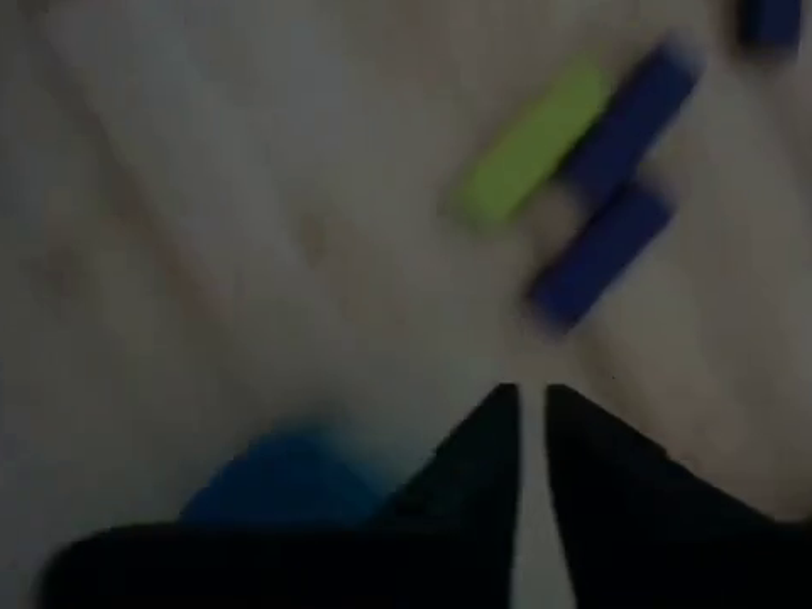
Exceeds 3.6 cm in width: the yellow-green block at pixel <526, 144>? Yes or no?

no

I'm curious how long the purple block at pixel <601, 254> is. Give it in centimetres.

7.2

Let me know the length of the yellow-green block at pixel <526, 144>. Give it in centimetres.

7.9

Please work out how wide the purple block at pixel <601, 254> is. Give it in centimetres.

2.4

